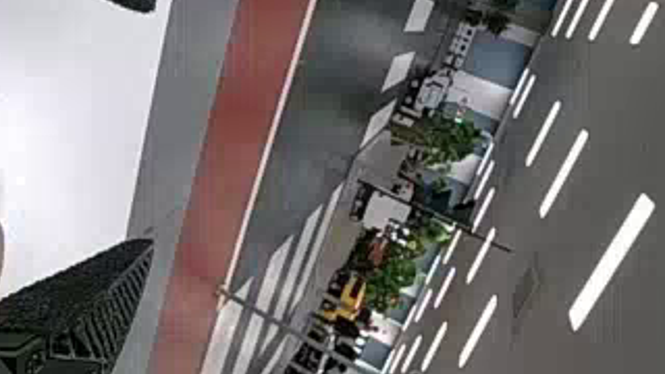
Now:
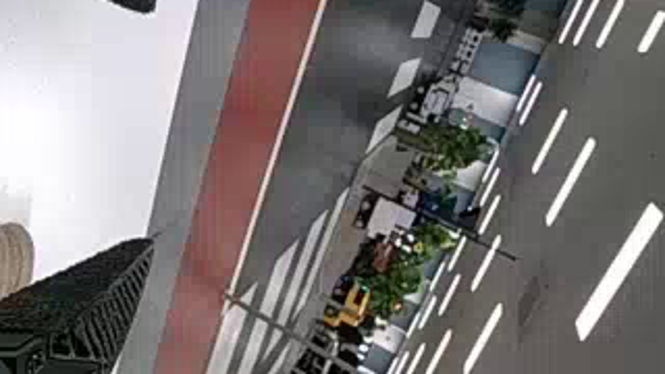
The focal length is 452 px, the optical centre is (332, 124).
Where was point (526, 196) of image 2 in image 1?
[520, 188]
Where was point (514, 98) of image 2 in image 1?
[508, 91]
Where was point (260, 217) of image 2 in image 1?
[254, 212]
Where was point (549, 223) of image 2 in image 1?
[543, 215]
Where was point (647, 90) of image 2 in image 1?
[639, 82]
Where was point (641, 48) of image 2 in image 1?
[633, 40]
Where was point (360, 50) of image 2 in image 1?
[353, 44]
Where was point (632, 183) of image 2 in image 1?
[625, 175]
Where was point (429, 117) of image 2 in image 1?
[423, 111]
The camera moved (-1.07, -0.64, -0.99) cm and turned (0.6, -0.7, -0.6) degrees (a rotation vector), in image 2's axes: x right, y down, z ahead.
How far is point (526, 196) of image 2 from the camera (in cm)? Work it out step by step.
In image 1: (520, 188)
Lens distortion: small
Without the rotation = (520, 188) rotated by (-0.6, 0.7, 0.6) degrees = (526, 195)
Parallax in y = 195 - 196 = -1 px, too small to triangulate
Depth: about 791.1 cm
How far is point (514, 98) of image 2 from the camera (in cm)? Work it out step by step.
In image 1: (508, 91)
Lens distortion: small
Without the rotation = (508, 91) rotated by (-0.6, 0.7, 0.6) degrees = (515, 97)
Parallax in x = 515 - 514 = 1 px, too small to triangulate
Depth: about 1443.4 cm
